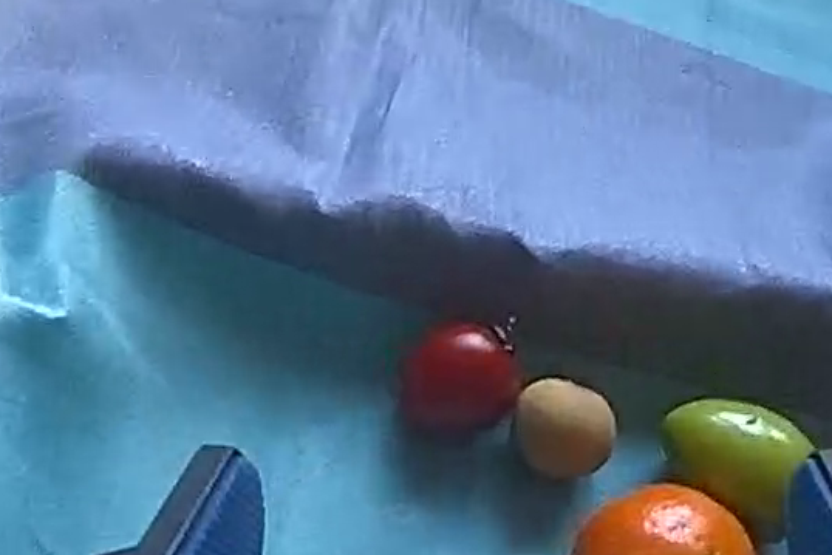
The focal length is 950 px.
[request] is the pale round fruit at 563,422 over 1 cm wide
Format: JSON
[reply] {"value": true}
